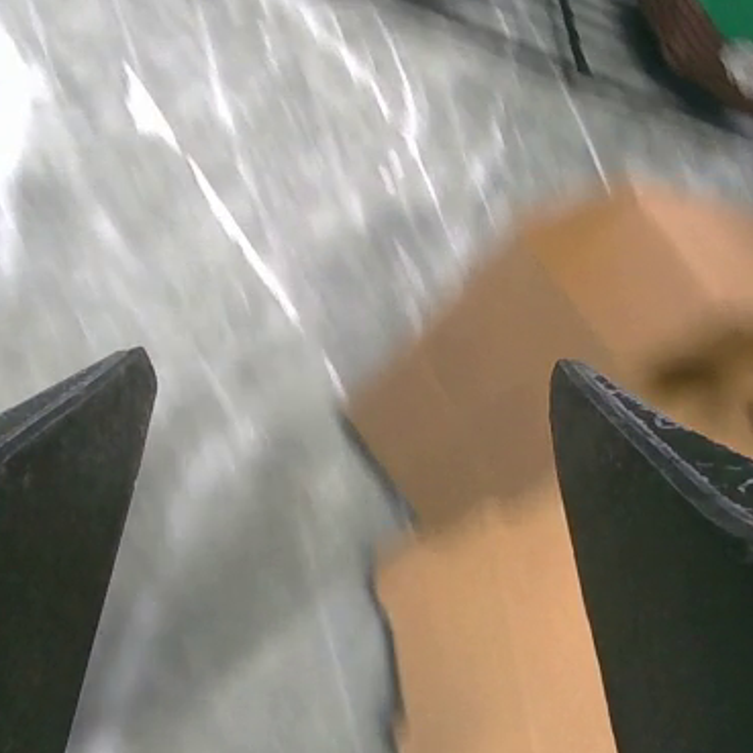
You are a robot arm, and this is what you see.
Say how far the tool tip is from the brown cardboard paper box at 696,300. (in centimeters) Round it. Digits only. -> 9
